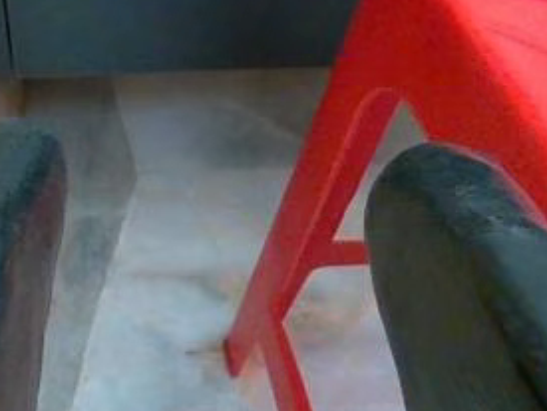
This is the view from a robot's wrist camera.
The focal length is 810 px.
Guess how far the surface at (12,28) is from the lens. 591 millimeters
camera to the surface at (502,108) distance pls 328 millimeters
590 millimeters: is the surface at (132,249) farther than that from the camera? yes
